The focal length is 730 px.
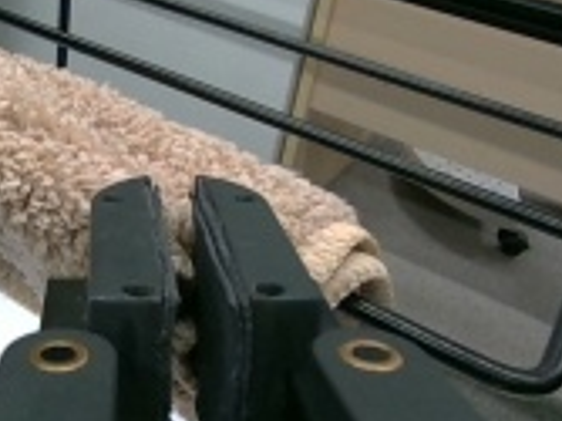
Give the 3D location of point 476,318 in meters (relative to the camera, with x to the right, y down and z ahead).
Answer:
(0.371, 0.212, 1.581)

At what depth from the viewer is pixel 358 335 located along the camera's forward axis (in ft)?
0.25

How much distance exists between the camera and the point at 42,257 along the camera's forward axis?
4.19 inches

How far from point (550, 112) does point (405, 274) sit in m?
0.48

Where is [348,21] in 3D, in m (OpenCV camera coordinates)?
(0.116, -0.349, 1.407)

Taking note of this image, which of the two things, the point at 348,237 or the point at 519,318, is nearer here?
the point at 348,237

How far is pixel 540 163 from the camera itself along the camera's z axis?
1367 mm

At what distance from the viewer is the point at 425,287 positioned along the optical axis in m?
1.63

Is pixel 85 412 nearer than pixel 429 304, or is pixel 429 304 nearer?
pixel 85 412

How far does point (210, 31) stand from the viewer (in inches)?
58.46

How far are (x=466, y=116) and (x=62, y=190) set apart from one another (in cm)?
133.5

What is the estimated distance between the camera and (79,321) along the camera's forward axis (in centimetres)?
8.5

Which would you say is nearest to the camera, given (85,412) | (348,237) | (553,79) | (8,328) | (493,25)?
(85,412)

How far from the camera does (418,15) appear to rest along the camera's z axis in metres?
1.35

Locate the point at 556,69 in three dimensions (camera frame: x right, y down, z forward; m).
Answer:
(0.427, -0.228, 1.293)

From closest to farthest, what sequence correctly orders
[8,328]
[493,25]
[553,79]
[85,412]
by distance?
[85,412] < [8,328] < [493,25] < [553,79]

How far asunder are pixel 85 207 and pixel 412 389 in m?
0.06

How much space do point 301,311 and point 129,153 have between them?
0.05 meters

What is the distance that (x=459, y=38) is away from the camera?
1.34 meters

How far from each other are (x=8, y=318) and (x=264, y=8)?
3.506 feet

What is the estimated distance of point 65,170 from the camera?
0.366ft

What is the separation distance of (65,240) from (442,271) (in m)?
1.63

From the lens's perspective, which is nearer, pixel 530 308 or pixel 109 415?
pixel 109 415
